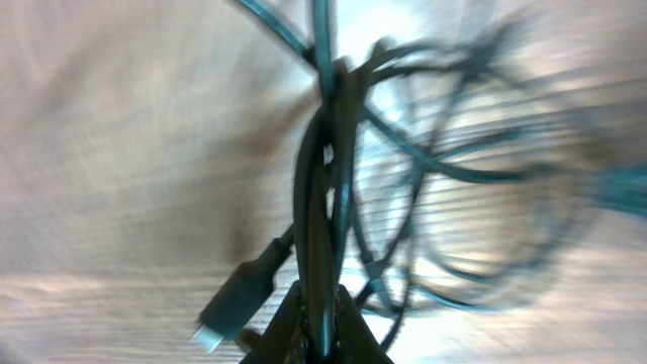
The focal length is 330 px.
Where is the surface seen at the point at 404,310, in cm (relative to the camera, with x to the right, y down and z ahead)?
(5.6, 8.9, 22.7)

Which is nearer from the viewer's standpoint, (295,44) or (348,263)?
(295,44)

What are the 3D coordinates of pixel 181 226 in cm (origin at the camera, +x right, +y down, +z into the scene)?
(-9.0, 2.8, 20.6)

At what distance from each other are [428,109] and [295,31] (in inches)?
3.76

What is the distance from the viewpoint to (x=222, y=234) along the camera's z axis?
0.209 m

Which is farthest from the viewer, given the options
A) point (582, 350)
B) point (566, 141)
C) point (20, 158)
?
point (582, 350)

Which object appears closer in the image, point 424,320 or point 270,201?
point 270,201

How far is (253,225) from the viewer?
0.689ft

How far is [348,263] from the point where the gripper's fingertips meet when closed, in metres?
0.125

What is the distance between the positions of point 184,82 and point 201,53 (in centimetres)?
2.0

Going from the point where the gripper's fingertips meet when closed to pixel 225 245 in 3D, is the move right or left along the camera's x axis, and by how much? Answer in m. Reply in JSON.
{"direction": "left", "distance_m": 0.062}

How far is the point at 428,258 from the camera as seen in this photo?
0.224 m

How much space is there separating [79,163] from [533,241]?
0.986ft

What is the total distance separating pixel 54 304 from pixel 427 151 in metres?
0.257

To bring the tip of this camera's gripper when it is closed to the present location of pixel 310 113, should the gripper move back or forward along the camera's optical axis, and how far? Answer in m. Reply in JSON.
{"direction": "forward", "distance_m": 0.109}

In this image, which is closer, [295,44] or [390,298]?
[295,44]

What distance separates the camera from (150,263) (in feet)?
0.679

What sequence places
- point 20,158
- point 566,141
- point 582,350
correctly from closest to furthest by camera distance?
1. point 20,158
2. point 566,141
3. point 582,350

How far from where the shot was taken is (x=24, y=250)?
19.9 cm

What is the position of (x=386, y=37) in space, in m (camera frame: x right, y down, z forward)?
(0.038, -0.089, 0.202)

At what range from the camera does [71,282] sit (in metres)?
0.204

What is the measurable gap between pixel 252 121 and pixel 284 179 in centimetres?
4.1

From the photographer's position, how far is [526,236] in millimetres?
228

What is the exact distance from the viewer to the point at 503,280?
0.231 m

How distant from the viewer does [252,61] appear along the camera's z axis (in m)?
0.197

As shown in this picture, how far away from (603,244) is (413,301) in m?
0.144

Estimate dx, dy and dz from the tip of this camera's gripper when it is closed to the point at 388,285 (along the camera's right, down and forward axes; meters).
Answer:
(0.045, 0.037, 0.128)
